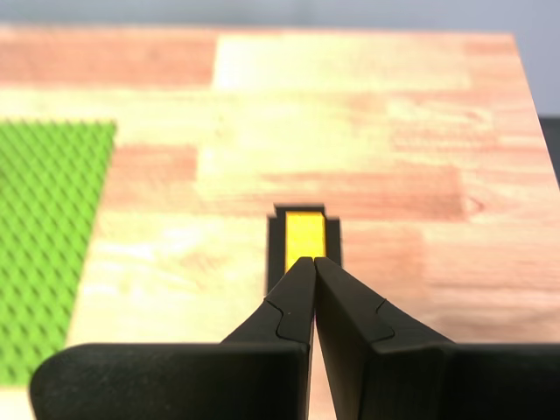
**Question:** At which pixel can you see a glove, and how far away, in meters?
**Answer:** This photo doesn't show any glove.

**Question:** Based on this photo, what's the distance between pixel (514, 213) and pixel (387, 115)? (Unit: meters)
**Answer:** 0.162 m

**Question:** distance from camera to the green baseplate? (Unit: meters)
**Answer:** 0.330 m

